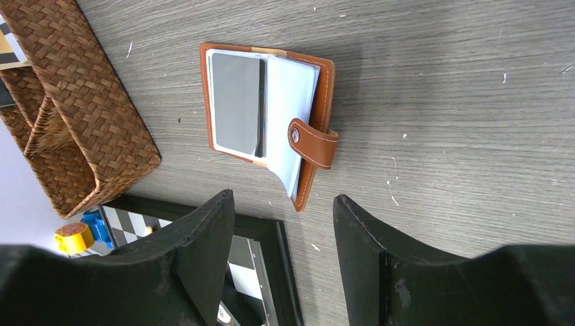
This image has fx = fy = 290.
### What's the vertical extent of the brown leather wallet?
It's 5.6 cm tall.

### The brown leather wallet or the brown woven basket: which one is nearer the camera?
The brown leather wallet sits closer.

